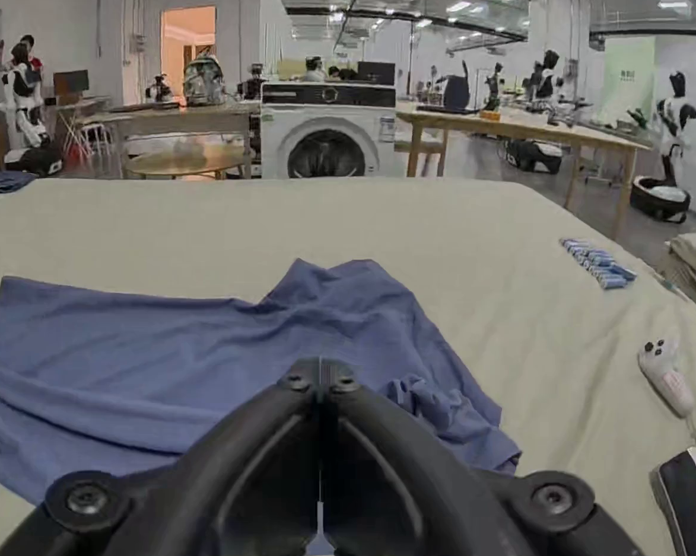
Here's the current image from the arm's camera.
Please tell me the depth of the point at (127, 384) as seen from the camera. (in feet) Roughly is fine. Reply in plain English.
Along the camera's viewing axis, the point at (127, 384) is 1 ft out.
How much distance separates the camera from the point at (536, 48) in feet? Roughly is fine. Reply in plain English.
Relative to the camera, the point at (536, 48) sits at a depth of 16 ft.
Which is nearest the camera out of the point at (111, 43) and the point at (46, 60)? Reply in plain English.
In the depth comparison of the point at (111, 43) and the point at (46, 60), the closer one is the point at (46, 60).
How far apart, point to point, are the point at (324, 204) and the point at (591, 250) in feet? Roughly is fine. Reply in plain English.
The vector from the point at (324, 204) to the point at (591, 250) has a length of 2 ft.
